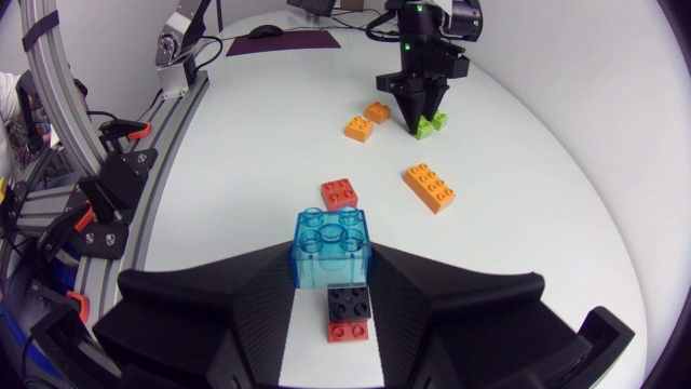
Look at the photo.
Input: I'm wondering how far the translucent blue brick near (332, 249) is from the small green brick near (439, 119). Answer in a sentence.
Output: Measured point to point, the small green brick near (439, 119) and the translucent blue brick near (332, 249) are 14.6 inches apart.
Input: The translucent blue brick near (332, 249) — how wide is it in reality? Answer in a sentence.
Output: The breadth of the translucent blue brick near (332, 249) is about 1.3 inches.
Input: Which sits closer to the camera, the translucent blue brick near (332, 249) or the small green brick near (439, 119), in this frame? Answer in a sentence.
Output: Looking at the translucent blue brick near (332, 249) and the small green brick near (439, 119), the camera sits closer to the translucent blue brick.
